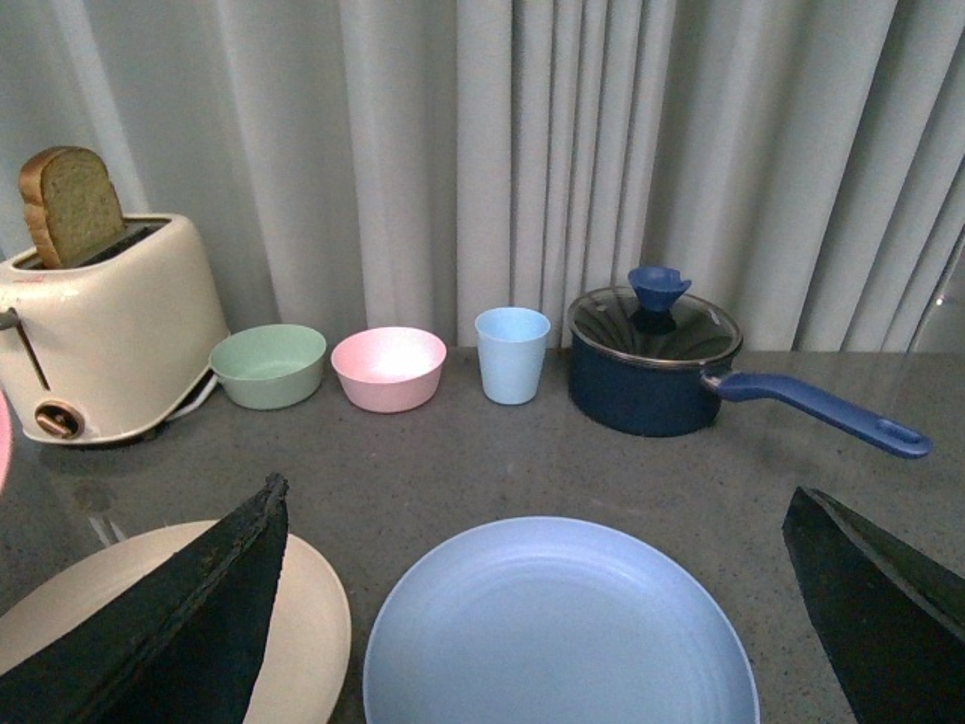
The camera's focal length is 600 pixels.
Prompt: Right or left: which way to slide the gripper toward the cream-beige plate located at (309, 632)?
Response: Left.

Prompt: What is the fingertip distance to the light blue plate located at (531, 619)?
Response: 32.4 cm.

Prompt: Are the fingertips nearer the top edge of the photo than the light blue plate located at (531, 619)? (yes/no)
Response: Yes.

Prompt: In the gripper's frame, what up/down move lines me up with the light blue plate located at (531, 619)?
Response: 26.8 cm down.

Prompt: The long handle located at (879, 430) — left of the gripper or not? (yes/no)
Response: No.

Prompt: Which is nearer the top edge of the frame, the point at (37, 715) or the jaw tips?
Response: The jaw tips.

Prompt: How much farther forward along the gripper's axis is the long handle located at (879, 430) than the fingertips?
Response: 27.4 cm.

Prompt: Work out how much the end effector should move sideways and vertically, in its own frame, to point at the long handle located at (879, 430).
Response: 27.7 cm right, then 18.3 cm down.

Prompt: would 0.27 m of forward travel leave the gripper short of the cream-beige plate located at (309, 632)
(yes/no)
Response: No.

